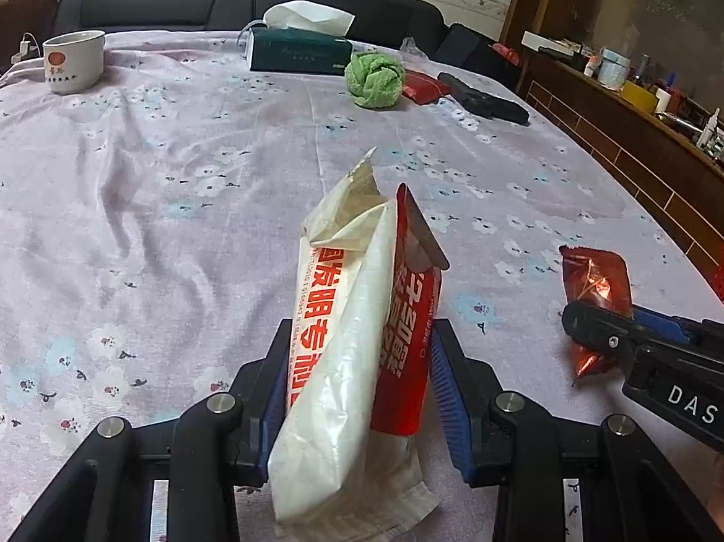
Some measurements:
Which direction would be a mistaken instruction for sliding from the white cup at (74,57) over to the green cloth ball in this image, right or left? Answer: Left.
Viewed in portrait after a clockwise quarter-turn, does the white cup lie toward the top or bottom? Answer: Top.
